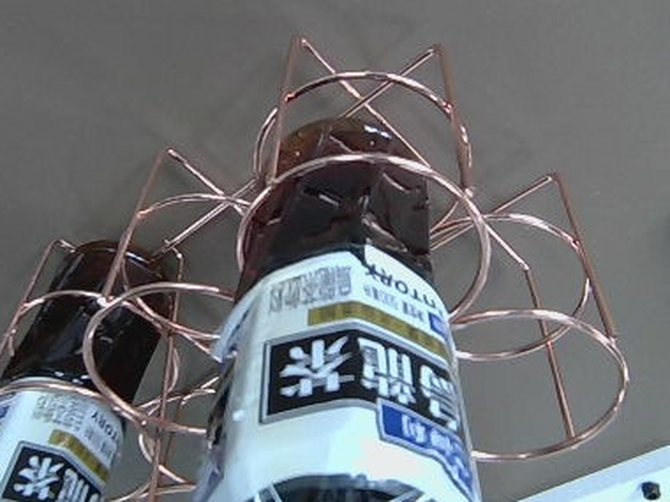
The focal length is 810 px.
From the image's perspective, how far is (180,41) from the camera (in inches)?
13.99

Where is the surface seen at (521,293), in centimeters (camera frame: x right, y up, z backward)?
(9.7, -2.2, -44.3)

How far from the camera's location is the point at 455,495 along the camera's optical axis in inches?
6.75

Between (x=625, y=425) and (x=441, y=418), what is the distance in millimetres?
355

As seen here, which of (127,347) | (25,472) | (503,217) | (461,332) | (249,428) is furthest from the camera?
(461,332)

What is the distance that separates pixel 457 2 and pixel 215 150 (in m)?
0.131

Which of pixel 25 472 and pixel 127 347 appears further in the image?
pixel 127 347

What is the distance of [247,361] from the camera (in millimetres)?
205

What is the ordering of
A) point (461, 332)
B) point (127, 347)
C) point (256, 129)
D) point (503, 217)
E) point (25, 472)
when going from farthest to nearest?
1. point (461, 332)
2. point (503, 217)
3. point (256, 129)
4. point (127, 347)
5. point (25, 472)

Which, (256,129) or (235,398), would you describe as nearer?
(235,398)

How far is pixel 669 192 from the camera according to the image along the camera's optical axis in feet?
1.329

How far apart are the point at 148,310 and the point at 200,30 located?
0.424ft

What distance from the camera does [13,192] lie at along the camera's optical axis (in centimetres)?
40.5

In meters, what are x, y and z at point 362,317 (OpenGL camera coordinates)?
(0.007, -0.017, -0.206)

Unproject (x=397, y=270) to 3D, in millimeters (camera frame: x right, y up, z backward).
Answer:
(17, -5, -231)

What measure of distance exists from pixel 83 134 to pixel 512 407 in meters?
0.292

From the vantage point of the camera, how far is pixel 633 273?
435mm

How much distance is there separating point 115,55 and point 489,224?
0.200 m

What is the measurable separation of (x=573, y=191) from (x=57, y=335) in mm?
249

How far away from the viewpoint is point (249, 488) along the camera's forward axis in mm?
170

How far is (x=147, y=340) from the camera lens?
36.9 centimetres

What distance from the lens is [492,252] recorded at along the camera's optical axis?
42.7cm

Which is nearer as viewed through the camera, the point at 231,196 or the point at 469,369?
the point at 231,196
